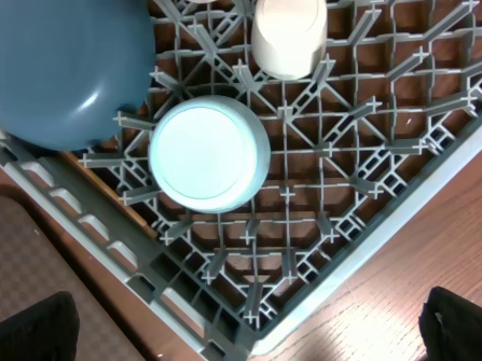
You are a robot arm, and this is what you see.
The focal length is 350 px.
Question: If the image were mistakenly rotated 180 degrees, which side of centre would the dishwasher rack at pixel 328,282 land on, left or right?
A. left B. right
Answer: A.

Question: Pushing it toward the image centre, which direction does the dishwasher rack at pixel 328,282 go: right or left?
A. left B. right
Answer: A.

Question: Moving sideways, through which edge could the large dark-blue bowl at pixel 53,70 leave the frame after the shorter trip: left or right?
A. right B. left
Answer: B.

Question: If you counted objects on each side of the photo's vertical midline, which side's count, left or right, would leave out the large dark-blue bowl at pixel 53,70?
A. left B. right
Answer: B.

